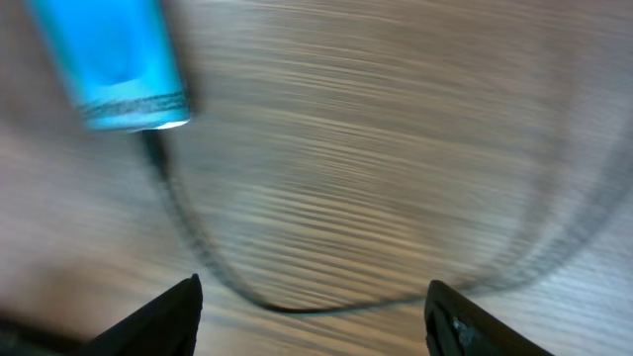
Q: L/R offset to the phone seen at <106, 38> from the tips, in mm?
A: About 107 millimeters left.
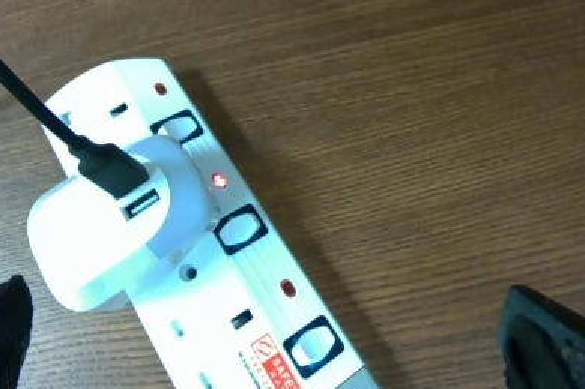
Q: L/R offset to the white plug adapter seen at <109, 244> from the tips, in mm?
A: About 56 millimeters left.
